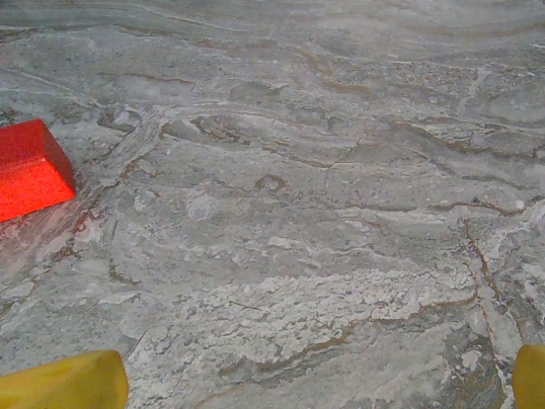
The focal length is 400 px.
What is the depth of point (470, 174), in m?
0.207
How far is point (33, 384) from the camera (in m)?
0.075
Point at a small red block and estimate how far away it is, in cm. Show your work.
Location: (26, 172)
Edge pixels: (10, 126), (36, 211)
Size in pixels = sqrt((36 - 10)^2 + (211 - 126)^2) = 89 px
True size: about 4.0 cm
Depth = focal length * true size / size in pixels = 400 * 4.0 / 89 = 18.0 cm
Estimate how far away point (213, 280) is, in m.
0.169
